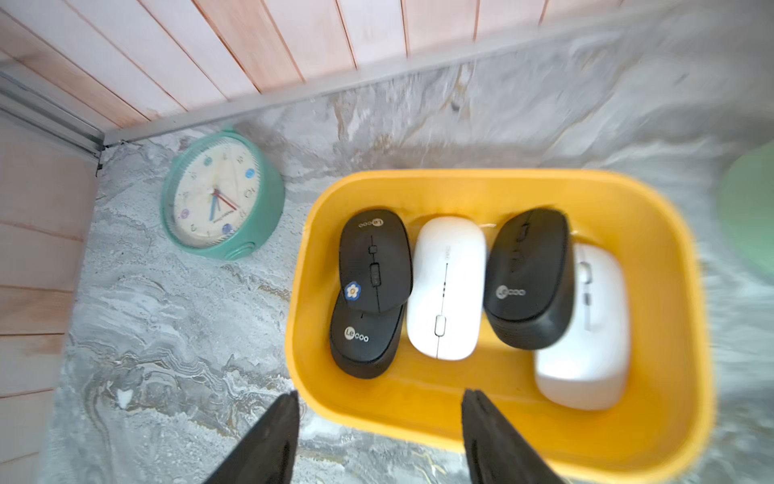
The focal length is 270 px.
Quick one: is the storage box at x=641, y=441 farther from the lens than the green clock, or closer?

Closer

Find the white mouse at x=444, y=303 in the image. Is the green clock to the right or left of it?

Left

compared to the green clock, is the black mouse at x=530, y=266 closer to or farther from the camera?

Closer

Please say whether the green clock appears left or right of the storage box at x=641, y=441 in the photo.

Left

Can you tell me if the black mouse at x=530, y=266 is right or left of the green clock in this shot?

Right

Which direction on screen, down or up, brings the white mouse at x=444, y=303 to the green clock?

Up

